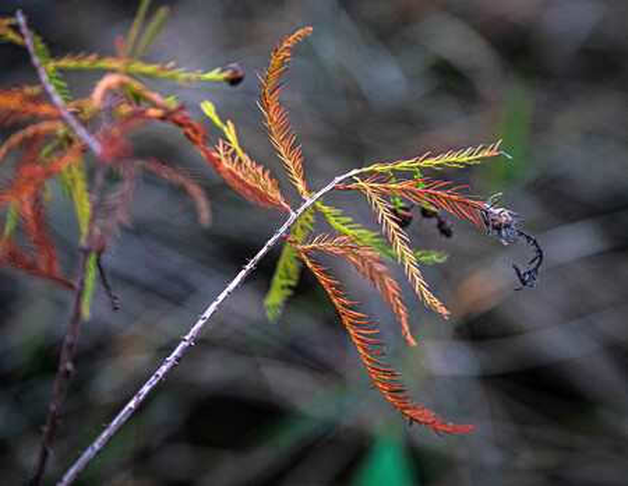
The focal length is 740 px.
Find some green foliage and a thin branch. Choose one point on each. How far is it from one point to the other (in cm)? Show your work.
Green foliage: pixel (134, 67), depth: about 21.5 cm
Thin branch: pixel (53, 91), depth: about 20.8 cm
Offset across the image: about 2.3 cm
Depth offset = 21.5 - 20.8 = 0.7 cm
Straight-line distance = sqrt(offset across the image^2 + depth offset^2) = sqrt(2.3^2 + 0.7^2) = 2.4 cm
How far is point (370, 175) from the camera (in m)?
0.23
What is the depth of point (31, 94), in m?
0.20
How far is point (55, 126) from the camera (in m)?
0.21
